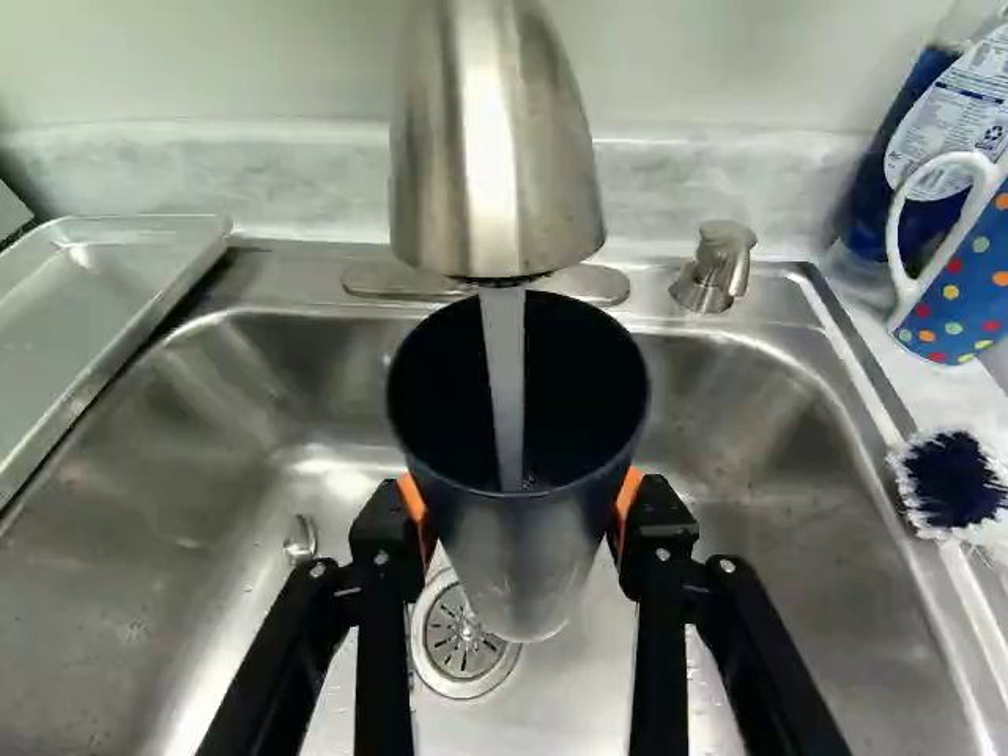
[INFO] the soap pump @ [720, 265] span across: 4.6 centimetres
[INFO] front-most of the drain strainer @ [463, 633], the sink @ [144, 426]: the sink
